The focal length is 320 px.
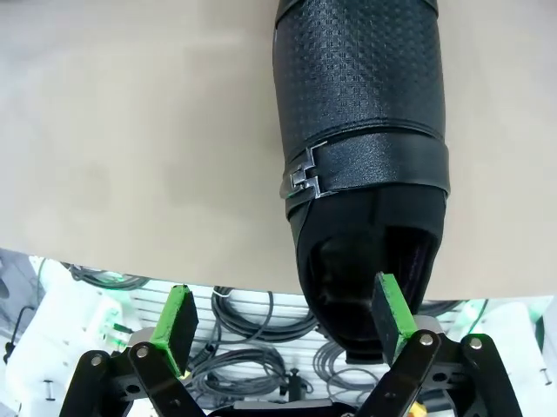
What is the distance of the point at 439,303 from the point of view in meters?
0.470

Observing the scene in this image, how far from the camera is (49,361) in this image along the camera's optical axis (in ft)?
1.180

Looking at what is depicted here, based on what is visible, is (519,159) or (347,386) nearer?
(519,159)

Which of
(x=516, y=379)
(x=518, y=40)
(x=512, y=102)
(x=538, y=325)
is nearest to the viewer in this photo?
(x=518, y=40)

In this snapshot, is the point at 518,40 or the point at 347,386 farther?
the point at 347,386

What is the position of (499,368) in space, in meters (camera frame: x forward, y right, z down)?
(0.071, 0.067, 0.046)

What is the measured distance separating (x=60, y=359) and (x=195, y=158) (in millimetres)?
429

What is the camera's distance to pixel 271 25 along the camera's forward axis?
0.536ft

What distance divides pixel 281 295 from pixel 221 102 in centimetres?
35.1

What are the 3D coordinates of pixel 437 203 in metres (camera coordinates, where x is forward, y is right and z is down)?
(0.122, 0.067, -0.006)

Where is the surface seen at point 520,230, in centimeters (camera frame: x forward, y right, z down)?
(22.5, 21.6, 1.2)

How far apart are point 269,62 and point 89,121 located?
0.465ft

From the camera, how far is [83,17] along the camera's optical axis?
157 millimetres

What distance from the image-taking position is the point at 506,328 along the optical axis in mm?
435

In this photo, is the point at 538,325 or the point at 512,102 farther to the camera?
the point at 538,325

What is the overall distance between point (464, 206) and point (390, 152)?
144mm

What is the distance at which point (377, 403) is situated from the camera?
0.067 metres

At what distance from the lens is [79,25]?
0.526ft

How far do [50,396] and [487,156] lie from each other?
0.595 m

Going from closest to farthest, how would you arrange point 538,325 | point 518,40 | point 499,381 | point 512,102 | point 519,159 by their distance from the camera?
1. point 499,381
2. point 518,40
3. point 512,102
4. point 519,159
5. point 538,325

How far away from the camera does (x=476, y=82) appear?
0.167m

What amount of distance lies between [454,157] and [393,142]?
0.115 m

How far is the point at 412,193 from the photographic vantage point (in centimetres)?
11.8
